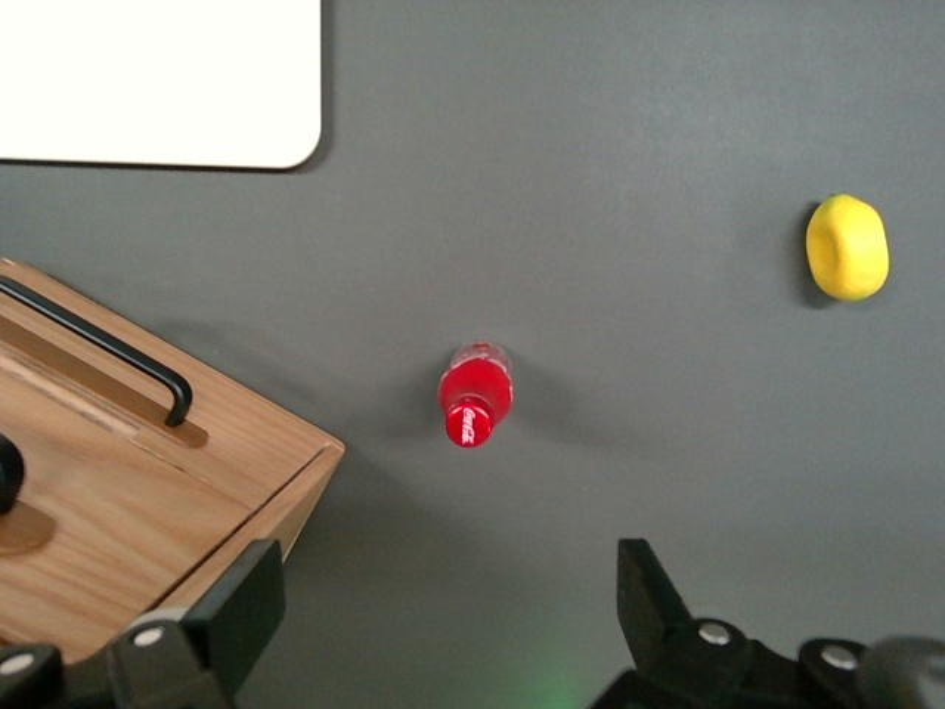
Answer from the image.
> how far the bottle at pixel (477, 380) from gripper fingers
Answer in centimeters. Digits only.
22.5
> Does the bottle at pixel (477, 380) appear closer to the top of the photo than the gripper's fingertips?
yes
